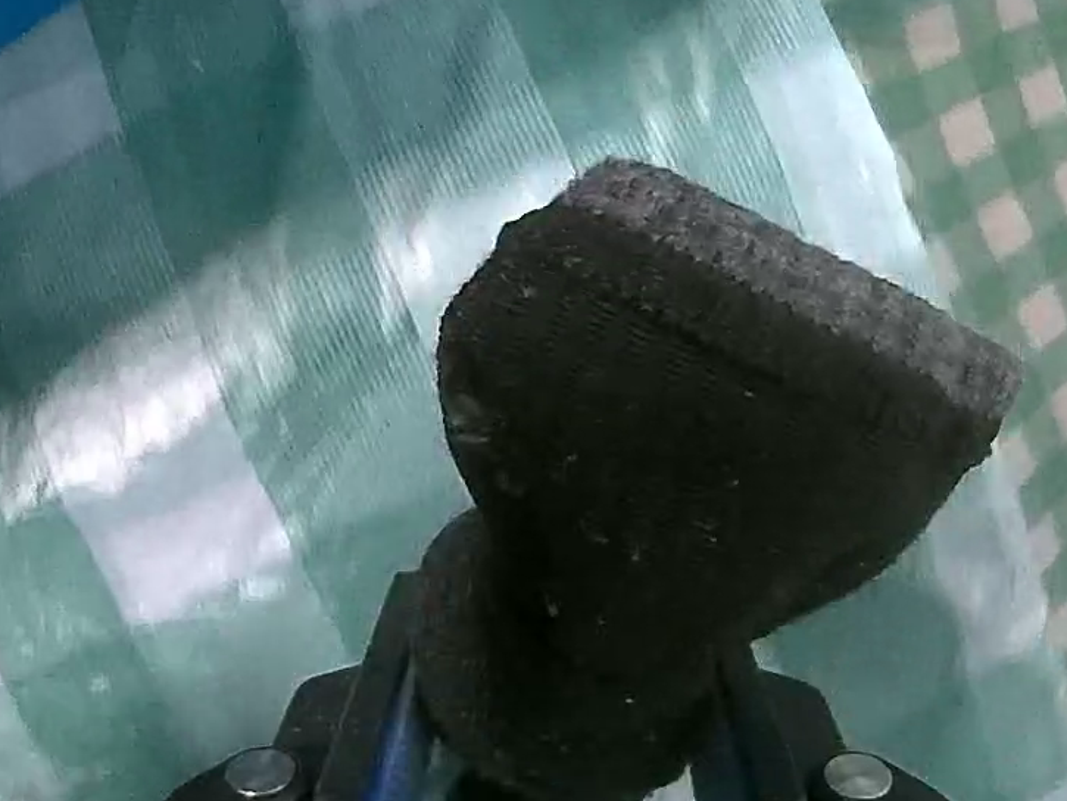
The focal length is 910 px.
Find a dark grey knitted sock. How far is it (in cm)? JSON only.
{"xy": [686, 457], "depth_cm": 7.5}
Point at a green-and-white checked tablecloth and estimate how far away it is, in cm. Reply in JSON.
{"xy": [124, 337], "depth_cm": 12.0}
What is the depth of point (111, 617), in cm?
12.0
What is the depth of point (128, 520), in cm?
12.0
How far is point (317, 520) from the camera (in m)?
0.123
